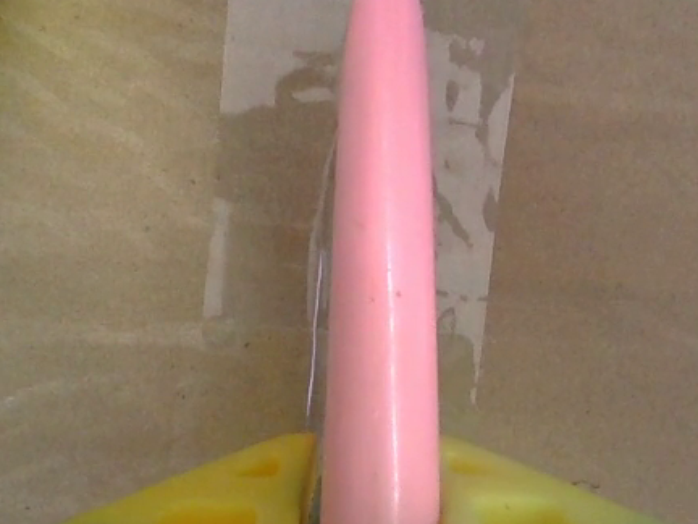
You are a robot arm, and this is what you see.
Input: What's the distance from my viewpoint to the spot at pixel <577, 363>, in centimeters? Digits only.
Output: 10.3
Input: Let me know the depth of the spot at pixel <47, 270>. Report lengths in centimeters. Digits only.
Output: 9.9
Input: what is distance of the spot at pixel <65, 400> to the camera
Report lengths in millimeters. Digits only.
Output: 102
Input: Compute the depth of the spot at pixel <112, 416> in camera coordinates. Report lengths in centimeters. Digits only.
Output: 10.3
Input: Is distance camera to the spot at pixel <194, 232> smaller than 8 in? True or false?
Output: True.
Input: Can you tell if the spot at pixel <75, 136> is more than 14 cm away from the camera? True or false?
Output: False.
